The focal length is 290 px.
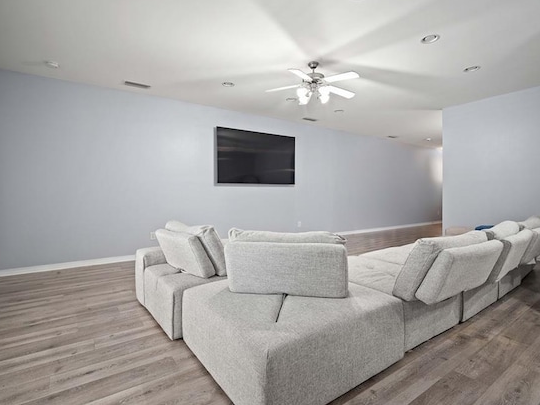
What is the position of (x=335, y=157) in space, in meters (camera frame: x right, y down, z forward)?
(1.65, -1.14, 7.28)

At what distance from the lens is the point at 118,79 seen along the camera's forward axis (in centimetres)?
402

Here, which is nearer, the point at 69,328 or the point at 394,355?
the point at 394,355

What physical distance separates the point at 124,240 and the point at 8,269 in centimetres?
140

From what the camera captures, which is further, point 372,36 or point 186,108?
point 186,108

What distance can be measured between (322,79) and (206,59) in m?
1.39

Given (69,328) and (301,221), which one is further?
(301,221)

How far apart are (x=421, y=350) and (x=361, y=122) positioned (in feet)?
17.8

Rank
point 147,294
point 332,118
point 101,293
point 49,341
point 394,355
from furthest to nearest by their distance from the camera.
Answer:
1. point 332,118
2. point 101,293
3. point 147,294
4. point 49,341
5. point 394,355

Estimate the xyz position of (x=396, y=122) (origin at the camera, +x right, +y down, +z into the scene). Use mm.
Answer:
(2802, -1772, 6394)

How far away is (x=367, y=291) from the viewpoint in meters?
1.90

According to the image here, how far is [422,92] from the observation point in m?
4.52

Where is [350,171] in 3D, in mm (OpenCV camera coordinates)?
(2123, -818, 7606)

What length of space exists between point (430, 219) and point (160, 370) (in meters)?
10.2

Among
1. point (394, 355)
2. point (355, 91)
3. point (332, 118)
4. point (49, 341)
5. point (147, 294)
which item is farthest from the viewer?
point (332, 118)

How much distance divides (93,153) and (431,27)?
4.54m

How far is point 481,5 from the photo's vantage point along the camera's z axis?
2406mm

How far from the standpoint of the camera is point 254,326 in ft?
4.59

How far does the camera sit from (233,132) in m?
5.57

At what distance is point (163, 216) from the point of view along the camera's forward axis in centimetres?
490

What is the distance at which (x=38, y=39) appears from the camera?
2.95 m

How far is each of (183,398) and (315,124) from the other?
6.19 meters

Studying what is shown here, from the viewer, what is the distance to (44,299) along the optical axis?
2.90m
